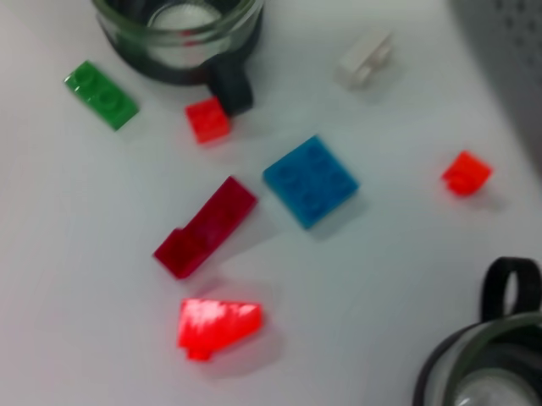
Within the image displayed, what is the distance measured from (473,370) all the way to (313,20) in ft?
0.609

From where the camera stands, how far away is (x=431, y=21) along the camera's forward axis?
27.5cm

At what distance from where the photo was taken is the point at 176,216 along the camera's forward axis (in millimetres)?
231

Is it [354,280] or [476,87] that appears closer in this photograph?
[354,280]

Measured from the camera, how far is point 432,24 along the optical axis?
0.274 metres

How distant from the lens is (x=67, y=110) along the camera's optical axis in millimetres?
246

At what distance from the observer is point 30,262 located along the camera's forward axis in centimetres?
22.1

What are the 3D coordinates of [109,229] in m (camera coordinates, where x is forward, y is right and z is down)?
(0.228, -0.074, 0.011)

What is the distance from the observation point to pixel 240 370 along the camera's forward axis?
210mm

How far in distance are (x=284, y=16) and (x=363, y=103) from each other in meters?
0.064

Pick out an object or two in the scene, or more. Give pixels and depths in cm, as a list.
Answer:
- red wedge block [218,325]: 20.5 cm

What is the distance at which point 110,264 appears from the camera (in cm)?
22.2

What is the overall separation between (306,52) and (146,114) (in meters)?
0.087

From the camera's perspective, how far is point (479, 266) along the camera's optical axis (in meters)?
0.230

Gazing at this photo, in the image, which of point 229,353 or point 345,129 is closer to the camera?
point 229,353

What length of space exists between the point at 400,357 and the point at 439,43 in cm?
16.2

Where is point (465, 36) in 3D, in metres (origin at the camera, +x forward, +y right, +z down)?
(0.265, 0.097, -0.086)
